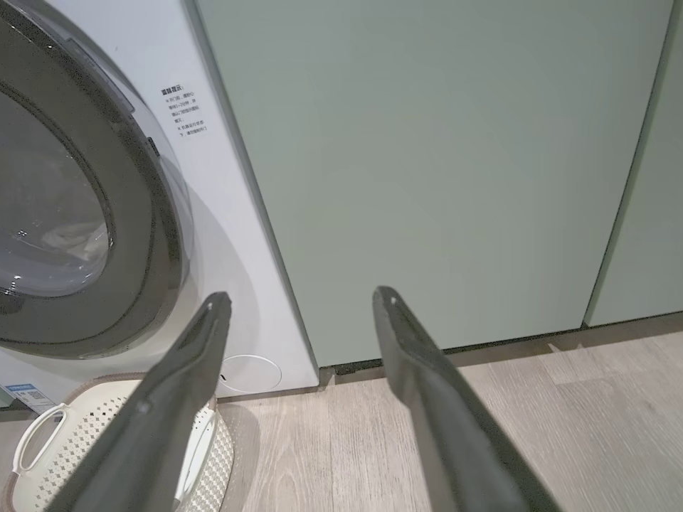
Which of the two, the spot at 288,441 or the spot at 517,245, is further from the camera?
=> spot at 288,441
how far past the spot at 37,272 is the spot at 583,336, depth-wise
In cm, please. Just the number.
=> 23.3
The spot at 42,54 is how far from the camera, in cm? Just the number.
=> 25.3
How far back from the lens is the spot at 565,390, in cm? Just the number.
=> 59.6
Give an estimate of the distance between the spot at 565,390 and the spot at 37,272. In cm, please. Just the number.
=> 82.9
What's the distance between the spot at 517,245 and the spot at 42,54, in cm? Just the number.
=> 54.4
